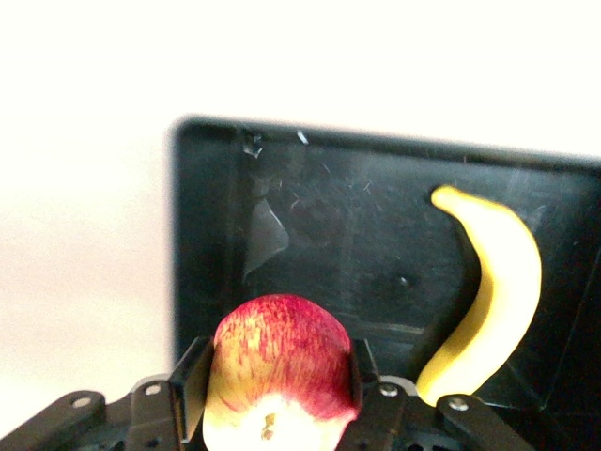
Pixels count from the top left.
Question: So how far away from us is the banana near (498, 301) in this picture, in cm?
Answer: Approx. 26.3 cm

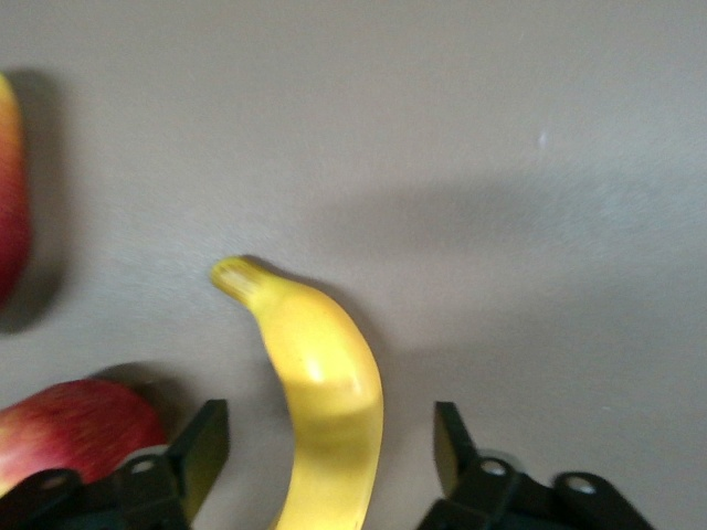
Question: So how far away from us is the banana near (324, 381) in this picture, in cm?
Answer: Approx. 15.7 cm

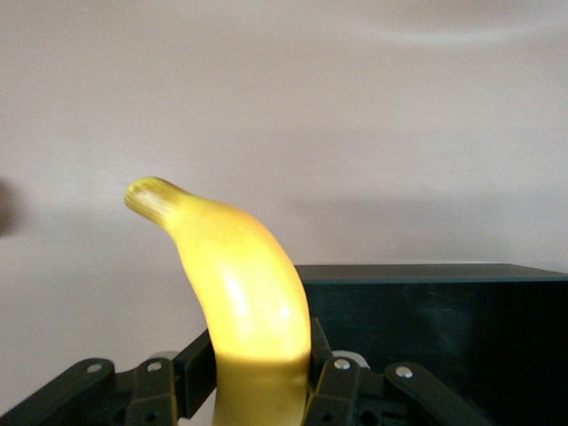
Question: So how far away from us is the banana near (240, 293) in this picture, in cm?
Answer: Approx. 11.7 cm

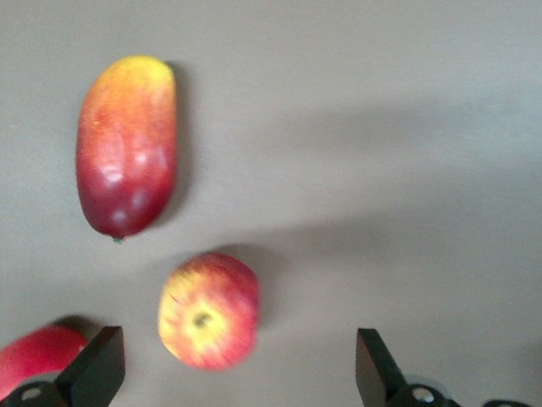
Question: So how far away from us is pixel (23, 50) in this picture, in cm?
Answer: Approx. 28.4 cm

